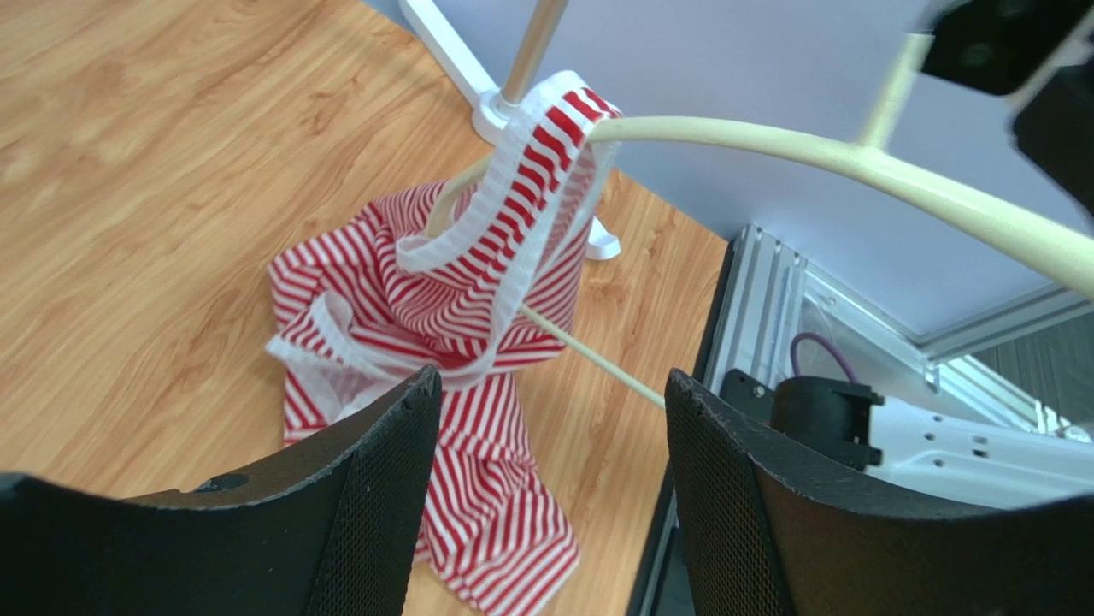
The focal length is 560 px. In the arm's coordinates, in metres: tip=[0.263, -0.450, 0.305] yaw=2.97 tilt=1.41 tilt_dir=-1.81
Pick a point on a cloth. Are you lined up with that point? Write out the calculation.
Cloth: at (370, 296)
Spot straight below the gripper: (399, 532)
Gap right in the image: about -0.049 m
Gap up in the image: about 0.151 m
Image right, in the arm's axes = (cos(yaw), sin(yaw)) = (cos(2.97), sin(2.97)) = (-0.985, 0.171)
Image up, in the arm's axes = (-sin(yaw), cos(yaw)) = (-0.171, -0.985)
Move = gap right * image right + gap up * image up = -0.049 * (-0.985, 0.171) + 0.151 * (-0.171, -0.985) = (0.022, -0.157) m
Goal = tip + move = (0.263, -0.450) + (0.022, -0.157) = (0.285, -0.607) m
Distance to move = sqrt(0.022^2 + (-0.157)^2) = 0.159 m
Lined up (within 0.02 m)? 0.159 >= 0.02, so no
